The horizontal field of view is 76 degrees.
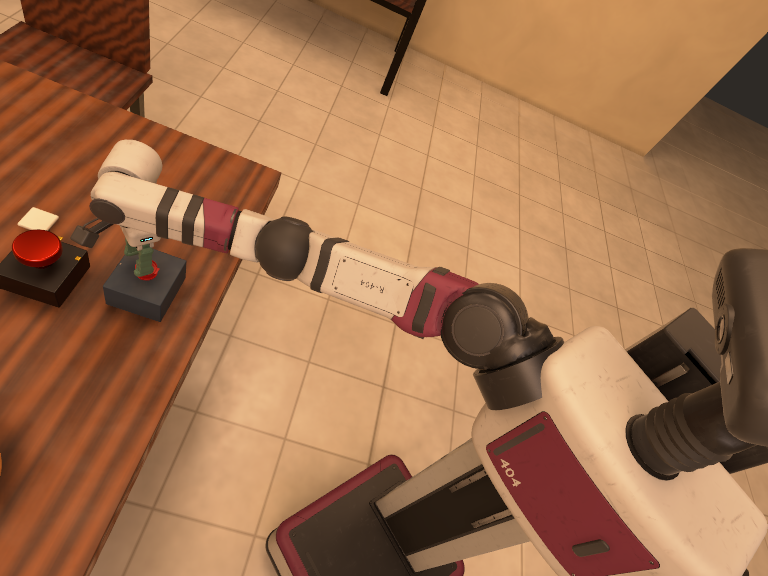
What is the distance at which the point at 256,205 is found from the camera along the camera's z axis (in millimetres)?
1148

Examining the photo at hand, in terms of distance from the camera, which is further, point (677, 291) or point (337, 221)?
point (677, 291)

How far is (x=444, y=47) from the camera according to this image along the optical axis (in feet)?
11.170

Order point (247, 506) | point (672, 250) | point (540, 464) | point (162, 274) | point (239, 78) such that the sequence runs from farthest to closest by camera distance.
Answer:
point (672, 250)
point (239, 78)
point (247, 506)
point (162, 274)
point (540, 464)

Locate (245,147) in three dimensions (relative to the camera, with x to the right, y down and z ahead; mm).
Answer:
(-660, -670, 2327)

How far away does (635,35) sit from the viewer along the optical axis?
314.3 cm

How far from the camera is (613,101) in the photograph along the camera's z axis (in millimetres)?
3492

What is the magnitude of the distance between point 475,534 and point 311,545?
0.472m

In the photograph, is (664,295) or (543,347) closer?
(543,347)

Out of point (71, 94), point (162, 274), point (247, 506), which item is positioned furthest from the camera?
point (247, 506)

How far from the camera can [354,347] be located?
192.0 centimetres

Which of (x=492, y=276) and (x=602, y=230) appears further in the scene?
(x=602, y=230)

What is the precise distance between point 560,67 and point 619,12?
454 millimetres

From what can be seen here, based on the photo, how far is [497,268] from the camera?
8.111ft

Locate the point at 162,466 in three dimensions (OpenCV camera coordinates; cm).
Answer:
(-66.2, 53.3, 145.8)

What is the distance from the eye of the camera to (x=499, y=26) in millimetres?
3240

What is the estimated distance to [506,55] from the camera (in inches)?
132.86

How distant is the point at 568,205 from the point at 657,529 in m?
2.806

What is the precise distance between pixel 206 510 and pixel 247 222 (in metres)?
1.126

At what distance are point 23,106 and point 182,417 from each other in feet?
3.134

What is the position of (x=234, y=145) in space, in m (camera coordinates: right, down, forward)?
(-0.707, -0.674, 2.309)

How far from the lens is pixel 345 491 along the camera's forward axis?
136.5cm

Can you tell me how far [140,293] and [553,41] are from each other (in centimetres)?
330.4
